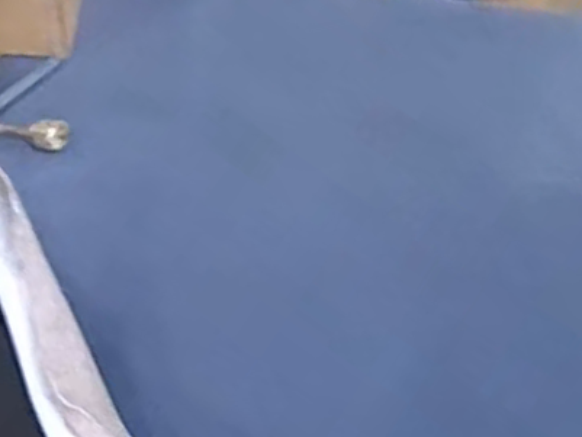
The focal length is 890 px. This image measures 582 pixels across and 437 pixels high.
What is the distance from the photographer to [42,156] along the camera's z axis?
0.759 m

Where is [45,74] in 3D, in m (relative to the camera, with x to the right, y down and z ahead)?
(-0.228, -0.133, 0.803)

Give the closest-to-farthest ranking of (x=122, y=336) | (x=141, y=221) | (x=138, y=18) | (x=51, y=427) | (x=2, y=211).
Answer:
1. (x=51, y=427)
2. (x=2, y=211)
3. (x=122, y=336)
4. (x=141, y=221)
5. (x=138, y=18)

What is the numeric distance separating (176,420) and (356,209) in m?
0.249

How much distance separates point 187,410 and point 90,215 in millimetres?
193

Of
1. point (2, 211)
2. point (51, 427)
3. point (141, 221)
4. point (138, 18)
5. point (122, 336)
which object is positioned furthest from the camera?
point (138, 18)

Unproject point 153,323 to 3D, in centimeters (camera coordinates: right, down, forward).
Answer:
(-11.0, 8.2, 70.7)

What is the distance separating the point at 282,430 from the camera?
2.216 ft

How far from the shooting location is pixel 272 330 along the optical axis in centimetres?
72.1

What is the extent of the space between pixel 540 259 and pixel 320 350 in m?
0.202

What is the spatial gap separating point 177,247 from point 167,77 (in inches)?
6.80

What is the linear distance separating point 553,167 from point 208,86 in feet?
1.051

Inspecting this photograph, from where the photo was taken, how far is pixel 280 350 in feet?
2.338

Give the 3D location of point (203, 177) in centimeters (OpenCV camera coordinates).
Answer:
(-7.7, -3.6, 78.5)

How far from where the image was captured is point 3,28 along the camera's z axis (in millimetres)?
814

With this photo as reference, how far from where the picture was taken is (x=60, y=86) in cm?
80.2

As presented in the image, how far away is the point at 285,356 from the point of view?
0.710 meters

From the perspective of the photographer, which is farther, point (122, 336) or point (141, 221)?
point (141, 221)

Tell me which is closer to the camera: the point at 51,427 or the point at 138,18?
the point at 51,427

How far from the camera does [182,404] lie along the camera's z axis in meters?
0.666

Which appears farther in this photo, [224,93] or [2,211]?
[224,93]

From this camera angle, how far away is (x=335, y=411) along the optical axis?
0.687 m

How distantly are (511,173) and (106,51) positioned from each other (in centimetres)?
38.8
